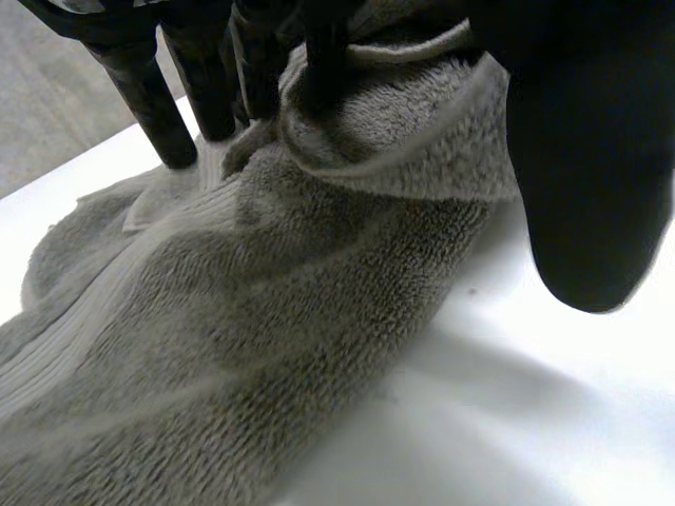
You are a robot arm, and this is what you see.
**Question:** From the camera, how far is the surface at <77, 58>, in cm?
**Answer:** About 60.6 cm.

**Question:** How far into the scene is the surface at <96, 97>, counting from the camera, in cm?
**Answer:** It's roughly 63.6 cm from the lens.

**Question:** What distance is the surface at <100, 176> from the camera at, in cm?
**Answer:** It's 48.7 cm away.

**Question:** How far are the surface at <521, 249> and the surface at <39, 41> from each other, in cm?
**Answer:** It comes to 70.1 cm.

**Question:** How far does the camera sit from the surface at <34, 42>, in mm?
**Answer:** I'd estimate 570 mm.

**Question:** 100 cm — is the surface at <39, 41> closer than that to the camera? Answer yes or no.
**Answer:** Yes

